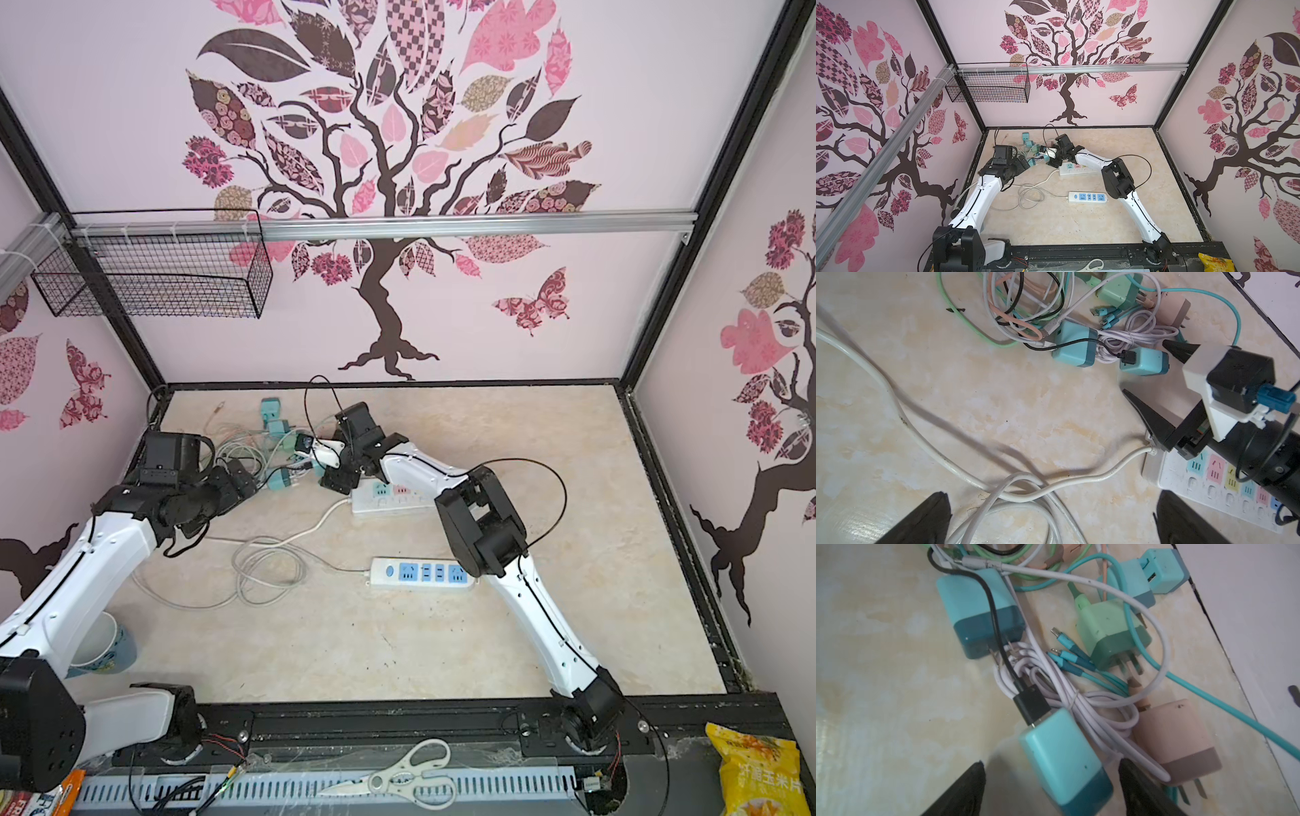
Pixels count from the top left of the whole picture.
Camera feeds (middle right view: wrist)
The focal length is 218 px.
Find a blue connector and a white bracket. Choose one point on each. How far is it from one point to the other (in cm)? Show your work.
Blue connector: at (1275, 398), depth: about 15.4 cm
White bracket: at (1196, 364), depth: about 17.0 cm
Gap across the image: about 5.1 cm
Depth gap = 17.0 - 15.4 = 1.6 cm
Straight-line distance = sqrt(gap across the image^2 + depth gap^2) = sqrt(5.1^2 + 1.6^2) = 5.3 cm
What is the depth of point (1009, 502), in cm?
23.1
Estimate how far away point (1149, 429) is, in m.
0.265
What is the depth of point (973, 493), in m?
0.219
